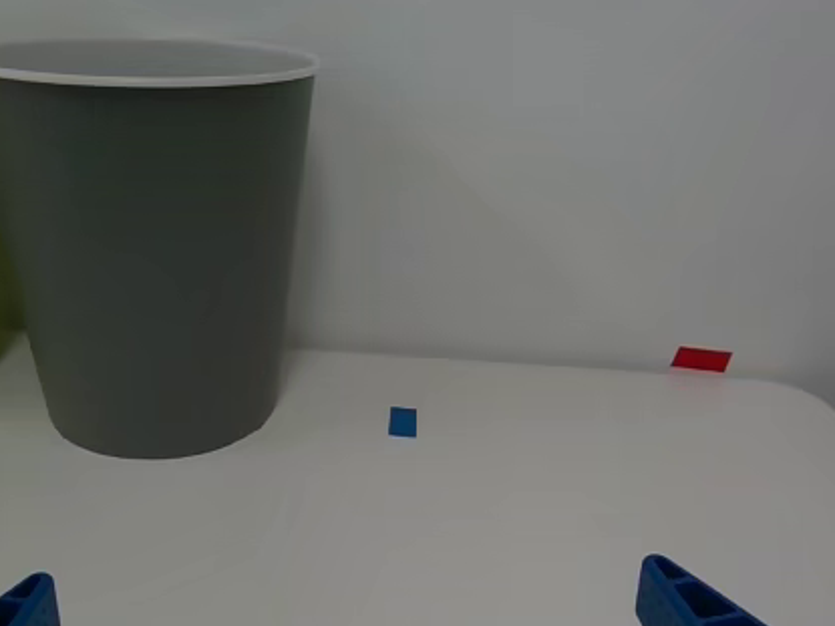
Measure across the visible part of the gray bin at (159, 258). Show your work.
Actual size ~ 28.4 cm
Edges: (122, 457), (132, 40)
Size in pixels = sqrt((132 - 122)**2 + (457 - 40)**2) = 417 px
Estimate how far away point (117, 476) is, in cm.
48.0
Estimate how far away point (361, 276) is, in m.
0.61
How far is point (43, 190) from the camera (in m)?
0.41
